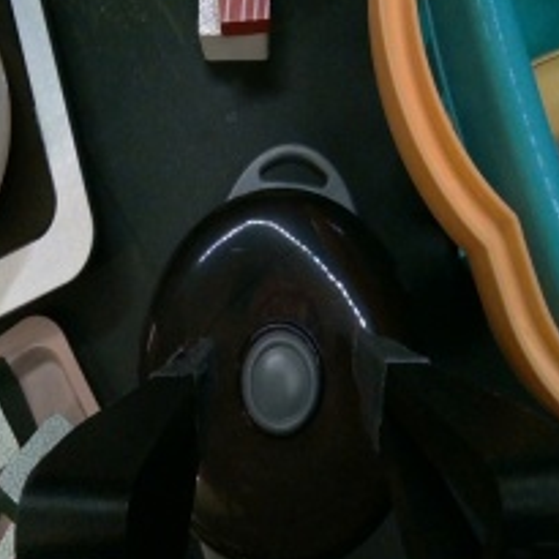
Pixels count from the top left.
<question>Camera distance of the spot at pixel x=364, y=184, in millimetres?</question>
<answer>about 237 mm</answer>
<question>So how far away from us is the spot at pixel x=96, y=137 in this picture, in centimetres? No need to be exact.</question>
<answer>about 24 cm</answer>
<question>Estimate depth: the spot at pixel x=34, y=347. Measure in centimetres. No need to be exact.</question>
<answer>about 22 cm</answer>
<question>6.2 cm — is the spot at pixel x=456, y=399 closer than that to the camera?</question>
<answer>no</answer>
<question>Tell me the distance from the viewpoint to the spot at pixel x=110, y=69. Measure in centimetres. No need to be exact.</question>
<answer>about 24 cm</answer>
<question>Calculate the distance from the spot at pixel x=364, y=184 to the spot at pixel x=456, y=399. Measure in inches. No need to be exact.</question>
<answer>about 6 in</answer>
